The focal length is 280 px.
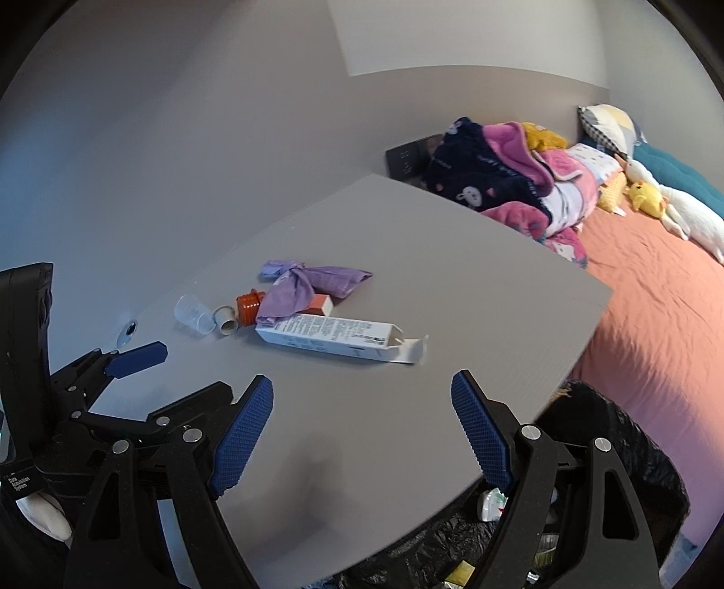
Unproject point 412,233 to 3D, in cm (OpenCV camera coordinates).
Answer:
(6.9, -9.8, 37.2)

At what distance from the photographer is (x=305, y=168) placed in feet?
1.544

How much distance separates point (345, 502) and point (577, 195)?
0.849 m

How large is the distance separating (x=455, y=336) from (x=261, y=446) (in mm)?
207

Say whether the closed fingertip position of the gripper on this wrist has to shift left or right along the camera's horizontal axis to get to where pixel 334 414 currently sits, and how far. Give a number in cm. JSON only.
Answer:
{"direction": "left", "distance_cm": 2.6}

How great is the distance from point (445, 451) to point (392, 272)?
0.210m

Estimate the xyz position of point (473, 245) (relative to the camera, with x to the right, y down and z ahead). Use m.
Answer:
(0.142, -0.075, 0.330)

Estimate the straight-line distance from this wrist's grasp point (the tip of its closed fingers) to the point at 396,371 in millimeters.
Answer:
118

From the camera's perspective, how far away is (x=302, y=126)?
417 millimetres

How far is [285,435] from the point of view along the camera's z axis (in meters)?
0.220

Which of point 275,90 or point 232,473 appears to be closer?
point 232,473

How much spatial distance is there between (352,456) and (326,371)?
8.6cm

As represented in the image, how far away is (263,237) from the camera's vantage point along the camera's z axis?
1.528 feet

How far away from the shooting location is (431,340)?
254mm

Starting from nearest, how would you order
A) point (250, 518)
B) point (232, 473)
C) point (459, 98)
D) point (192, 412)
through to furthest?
point (232, 473) → point (192, 412) → point (250, 518) → point (459, 98)

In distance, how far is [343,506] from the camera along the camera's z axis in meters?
0.170

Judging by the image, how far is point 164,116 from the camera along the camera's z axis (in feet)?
0.893

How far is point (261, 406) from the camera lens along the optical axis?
10.1 cm

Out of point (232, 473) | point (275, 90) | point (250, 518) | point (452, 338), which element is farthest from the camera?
point (275, 90)

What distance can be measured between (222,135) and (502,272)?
46.2 cm

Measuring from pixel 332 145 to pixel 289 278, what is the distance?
309 mm

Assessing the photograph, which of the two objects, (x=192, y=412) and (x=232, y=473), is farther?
(x=192, y=412)

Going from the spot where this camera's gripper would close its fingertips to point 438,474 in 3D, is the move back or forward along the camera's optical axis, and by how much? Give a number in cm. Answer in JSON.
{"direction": "forward", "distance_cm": 4.4}

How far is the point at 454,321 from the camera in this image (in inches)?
10.31

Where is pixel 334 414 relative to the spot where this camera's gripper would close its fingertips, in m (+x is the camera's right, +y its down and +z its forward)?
(-0.025, 0.058, 0.097)

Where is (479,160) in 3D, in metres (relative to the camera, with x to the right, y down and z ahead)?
(0.231, -0.285, 0.462)

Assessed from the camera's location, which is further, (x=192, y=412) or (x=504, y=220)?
(x=504, y=220)
